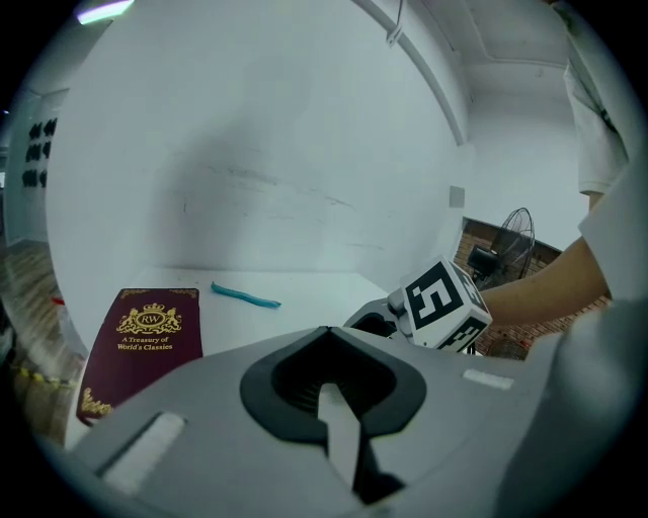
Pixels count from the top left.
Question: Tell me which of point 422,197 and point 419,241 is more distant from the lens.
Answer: Point 419,241

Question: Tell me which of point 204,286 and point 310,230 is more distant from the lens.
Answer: Point 310,230

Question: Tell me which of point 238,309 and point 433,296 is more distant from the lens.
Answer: Point 238,309

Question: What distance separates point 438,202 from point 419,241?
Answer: 38.6cm

